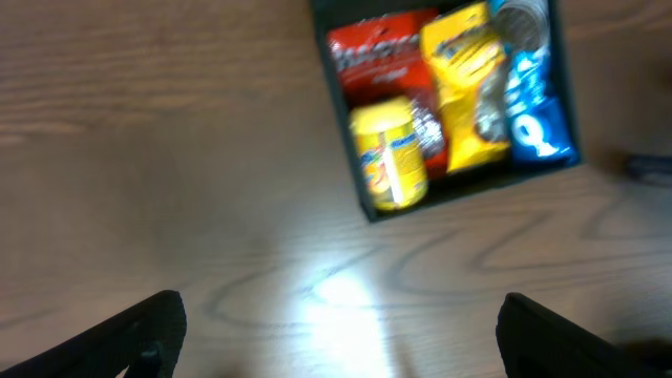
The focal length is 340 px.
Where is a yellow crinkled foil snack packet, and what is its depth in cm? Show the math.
Pixel: (460, 43)
Edge pixels: (439, 93), (505, 78)
Apparent size = √((505 − 439)² + (93 − 78)²) = 68 px
Physical size ≈ 6.0 cm
Distance from the camera = focal length × physical size / apparent size = 340 × 6.0 / 68 = 30.0 cm
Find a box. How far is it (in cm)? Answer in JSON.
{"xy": [479, 177], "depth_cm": 32.9}
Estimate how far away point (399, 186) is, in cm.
29.2
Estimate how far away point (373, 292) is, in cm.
38.7
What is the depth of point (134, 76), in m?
0.339
